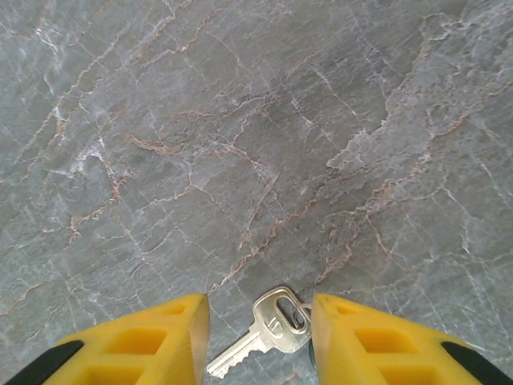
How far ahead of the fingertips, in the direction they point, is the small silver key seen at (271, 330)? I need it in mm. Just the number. 23
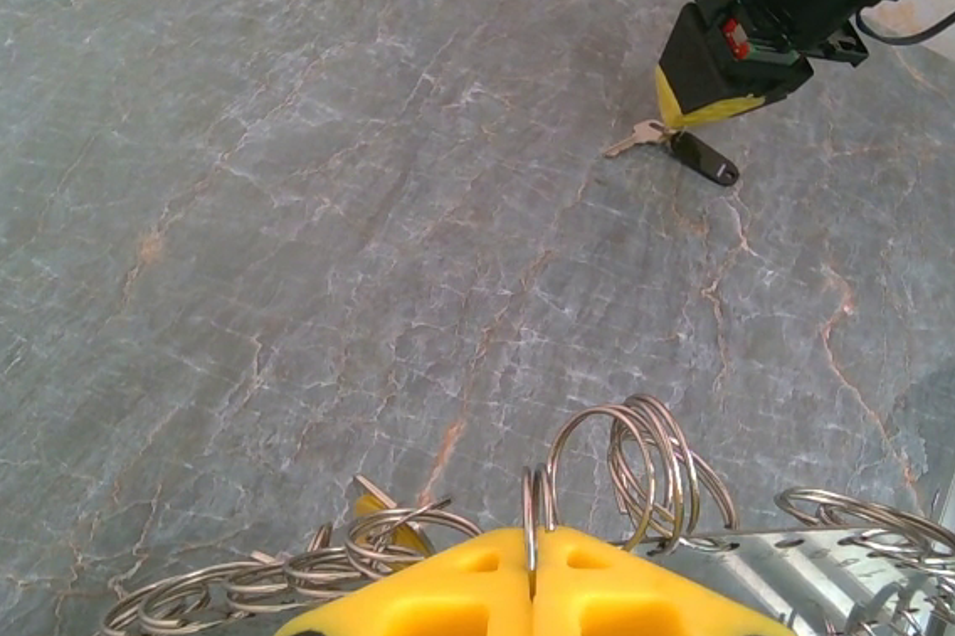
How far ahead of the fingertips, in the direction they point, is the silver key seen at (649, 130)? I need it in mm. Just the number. 362
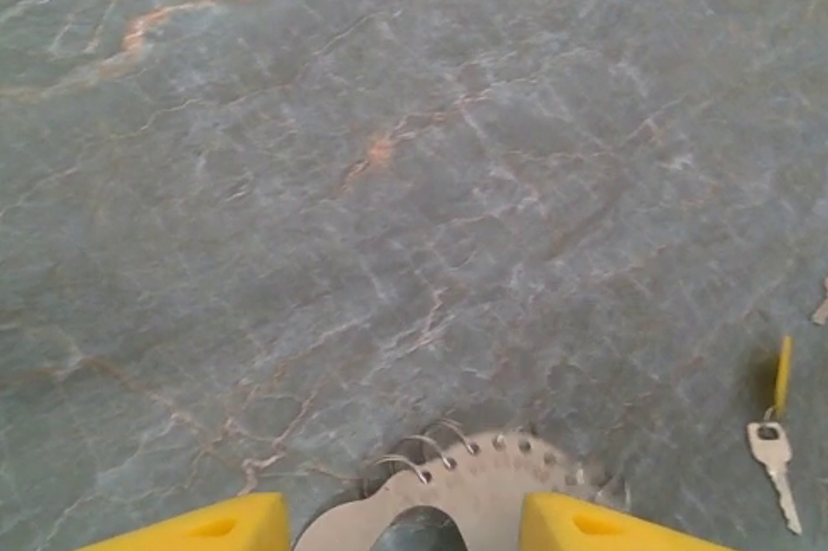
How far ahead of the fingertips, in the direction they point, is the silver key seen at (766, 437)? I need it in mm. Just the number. 195
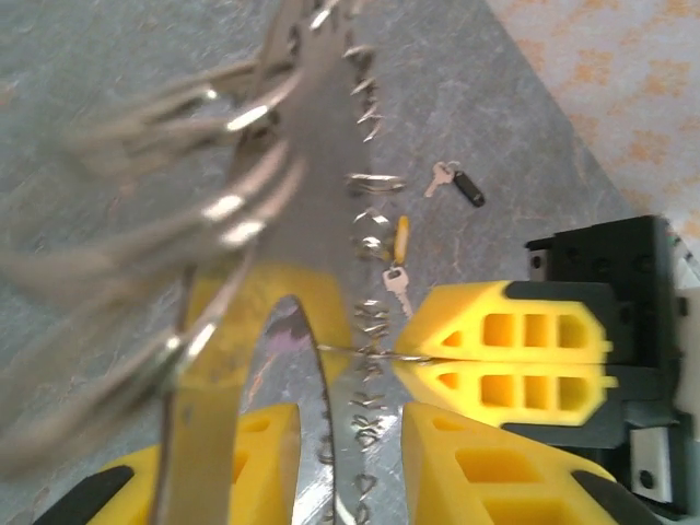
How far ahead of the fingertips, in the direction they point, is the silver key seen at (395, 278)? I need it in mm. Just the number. 291
